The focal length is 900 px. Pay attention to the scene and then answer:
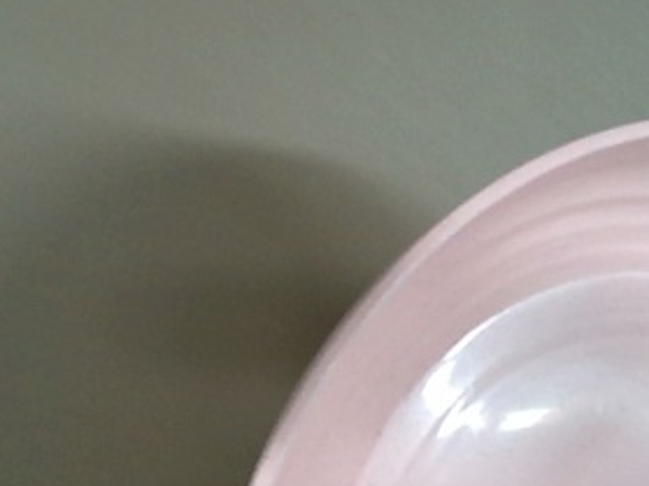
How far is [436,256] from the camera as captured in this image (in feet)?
0.51

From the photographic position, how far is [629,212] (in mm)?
171

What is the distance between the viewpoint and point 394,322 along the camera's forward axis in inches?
6.25

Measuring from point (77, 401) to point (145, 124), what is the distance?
0.297ft

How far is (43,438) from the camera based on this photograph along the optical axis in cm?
28.3

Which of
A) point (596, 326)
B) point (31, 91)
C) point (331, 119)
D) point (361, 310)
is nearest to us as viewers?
point (361, 310)

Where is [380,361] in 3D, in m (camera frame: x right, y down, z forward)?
(0.010, 0.021, 0.161)

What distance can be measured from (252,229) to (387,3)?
0.272 feet

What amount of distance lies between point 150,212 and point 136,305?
3.0cm

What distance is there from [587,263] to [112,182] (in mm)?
160

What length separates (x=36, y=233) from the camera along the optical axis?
0.28 m

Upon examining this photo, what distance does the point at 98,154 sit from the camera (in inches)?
11.05

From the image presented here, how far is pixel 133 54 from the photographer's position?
0.921 ft

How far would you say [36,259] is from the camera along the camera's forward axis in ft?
0.91

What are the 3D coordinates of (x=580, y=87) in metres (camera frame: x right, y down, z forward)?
(0.086, -0.052, 0.319)

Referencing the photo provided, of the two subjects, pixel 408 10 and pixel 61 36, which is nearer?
pixel 61 36

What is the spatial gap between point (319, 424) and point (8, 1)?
0.18 meters

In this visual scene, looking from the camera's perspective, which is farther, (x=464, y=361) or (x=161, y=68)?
(x=161, y=68)

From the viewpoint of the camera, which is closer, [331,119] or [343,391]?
[343,391]

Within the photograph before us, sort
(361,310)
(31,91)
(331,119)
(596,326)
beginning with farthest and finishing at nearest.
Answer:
(331,119) → (31,91) → (596,326) → (361,310)

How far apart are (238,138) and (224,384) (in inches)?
3.16

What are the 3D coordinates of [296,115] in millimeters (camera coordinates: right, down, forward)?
(-9, -40, 295)

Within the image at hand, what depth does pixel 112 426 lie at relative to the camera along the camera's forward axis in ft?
0.95
